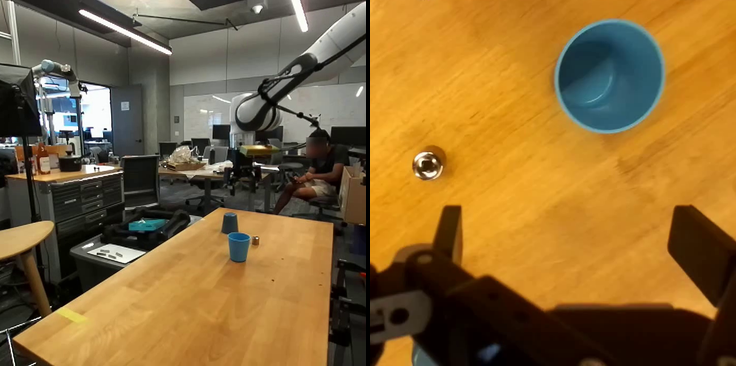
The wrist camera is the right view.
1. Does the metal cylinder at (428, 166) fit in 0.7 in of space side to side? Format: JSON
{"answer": false}
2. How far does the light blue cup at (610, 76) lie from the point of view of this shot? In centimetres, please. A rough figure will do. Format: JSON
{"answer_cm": 35}
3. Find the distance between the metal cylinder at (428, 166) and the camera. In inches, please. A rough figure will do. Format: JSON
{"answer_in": 14}
